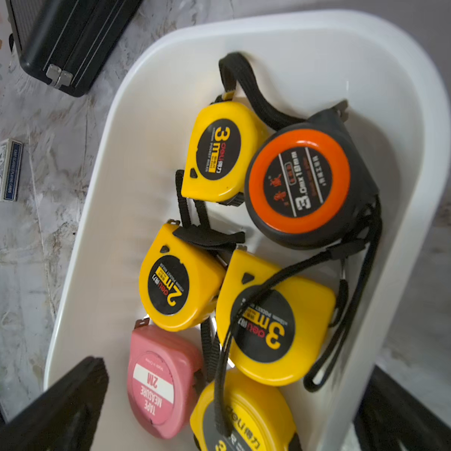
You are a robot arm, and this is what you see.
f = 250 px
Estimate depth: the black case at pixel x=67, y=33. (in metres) Somewhere near 0.238 m.
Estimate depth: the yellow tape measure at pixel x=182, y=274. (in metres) Somewhere near 0.151 m.
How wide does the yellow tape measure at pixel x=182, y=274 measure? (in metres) I'd put it at 0.054 m.
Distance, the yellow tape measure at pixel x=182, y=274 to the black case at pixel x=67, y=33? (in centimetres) Somewhere around 24.7 cm.
